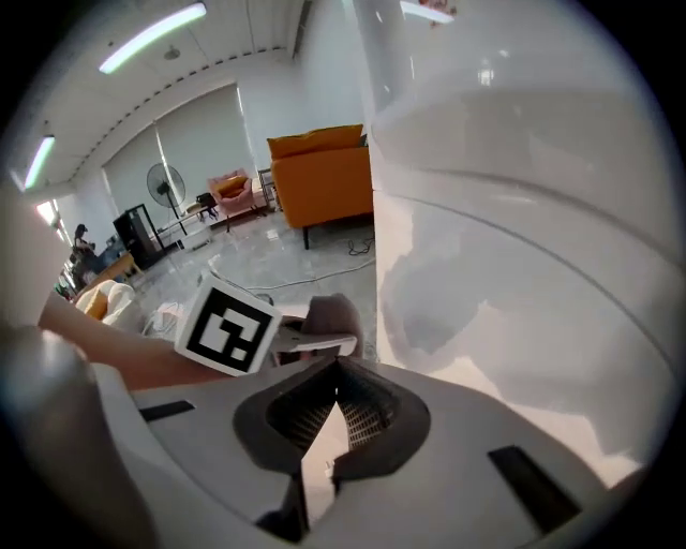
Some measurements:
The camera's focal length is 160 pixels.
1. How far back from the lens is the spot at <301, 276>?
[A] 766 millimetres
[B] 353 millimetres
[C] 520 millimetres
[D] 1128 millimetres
[A]
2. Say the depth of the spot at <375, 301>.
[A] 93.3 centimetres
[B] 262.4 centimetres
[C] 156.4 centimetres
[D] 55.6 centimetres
[D]
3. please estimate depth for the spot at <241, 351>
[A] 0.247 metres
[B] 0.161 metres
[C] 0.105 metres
[C]
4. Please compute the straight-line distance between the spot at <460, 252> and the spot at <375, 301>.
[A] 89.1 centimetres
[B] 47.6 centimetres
[B]
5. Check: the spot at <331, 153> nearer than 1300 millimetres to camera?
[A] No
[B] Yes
[B]
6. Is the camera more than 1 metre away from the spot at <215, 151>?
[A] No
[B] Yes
[B]
